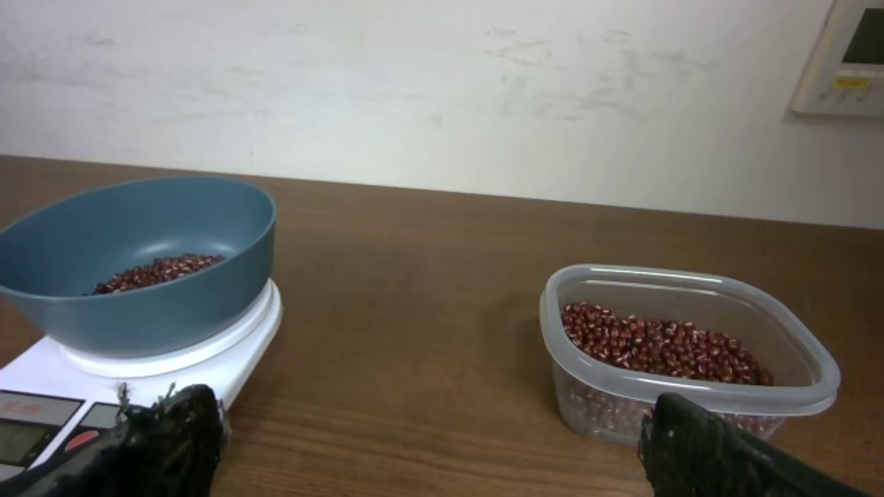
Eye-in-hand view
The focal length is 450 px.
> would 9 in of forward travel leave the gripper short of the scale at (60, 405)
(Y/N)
N.
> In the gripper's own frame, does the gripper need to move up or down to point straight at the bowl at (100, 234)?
Down.
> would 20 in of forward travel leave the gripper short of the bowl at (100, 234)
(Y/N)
N.
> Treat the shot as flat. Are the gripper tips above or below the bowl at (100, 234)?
Below.
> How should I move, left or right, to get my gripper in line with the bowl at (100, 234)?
Left.
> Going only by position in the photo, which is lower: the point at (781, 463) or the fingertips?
The point at (781, 463).
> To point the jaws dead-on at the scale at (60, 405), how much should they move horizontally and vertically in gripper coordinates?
9.0 in left, 5.0 in down.
